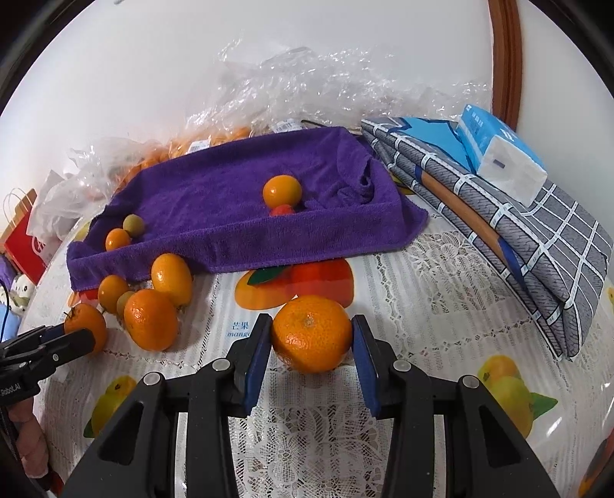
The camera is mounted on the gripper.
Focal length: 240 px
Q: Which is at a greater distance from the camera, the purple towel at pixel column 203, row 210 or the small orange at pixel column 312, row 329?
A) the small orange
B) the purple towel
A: B)
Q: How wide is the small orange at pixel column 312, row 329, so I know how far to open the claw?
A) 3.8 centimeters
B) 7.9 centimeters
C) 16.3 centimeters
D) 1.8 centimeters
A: A)
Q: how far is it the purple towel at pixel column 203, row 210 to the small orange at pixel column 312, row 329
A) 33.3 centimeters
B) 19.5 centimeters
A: B)
